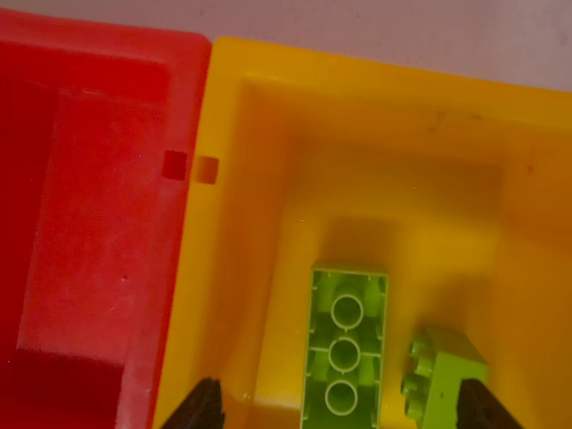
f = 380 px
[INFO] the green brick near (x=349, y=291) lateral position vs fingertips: right by 0.3 inches
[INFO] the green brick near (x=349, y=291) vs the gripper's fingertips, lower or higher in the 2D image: higher
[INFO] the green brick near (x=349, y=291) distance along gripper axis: 2.2 inches
